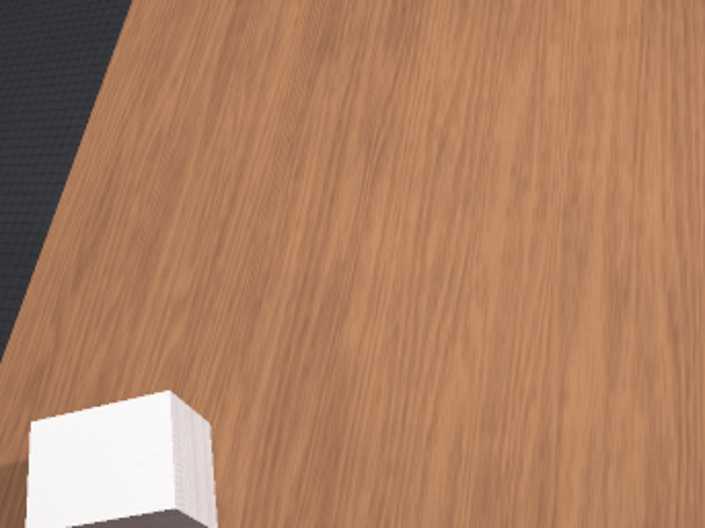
Which is further off, the surface at (249, 204) or the surface at (463, 342)? Answer in a sentence.
=> Given the surface at (249, 204) and the surface at (463, 342), the farther one from the lens is the surface at (249, 204).
which is deeper the block located at (122, 475) or the surface at (9, 305)
Answer in a sentence.
=> Checking the block located at (122, 475) against the surface at (9, 305), the farther from the camera turns out to be the surface at (9, 305).
Need depth of the surface at (440, 323) from the camera. Use cm. Answer in a sentence.
=> The distance between the lens and the surface at (440, 323) is 34.4 centimetres.
In this picture, how far from the camera is the surface at (93, 247)? Use cm. Answer in a sentence.
=> The surface at (93, 247) appears at a camera distance of 40.8 centimetres.
